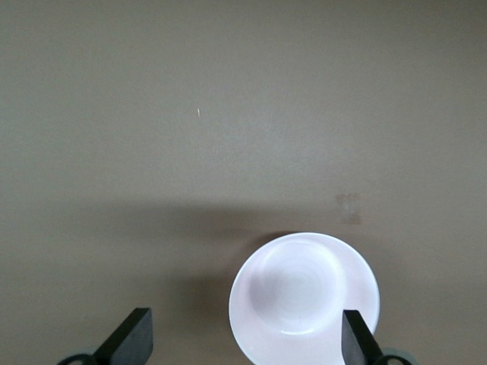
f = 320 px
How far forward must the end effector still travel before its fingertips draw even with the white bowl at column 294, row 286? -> Approximately 0.132 meters
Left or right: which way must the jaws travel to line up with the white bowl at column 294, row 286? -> Right
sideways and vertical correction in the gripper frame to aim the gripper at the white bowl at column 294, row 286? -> Right 0.034 meters and down 0.035 meters
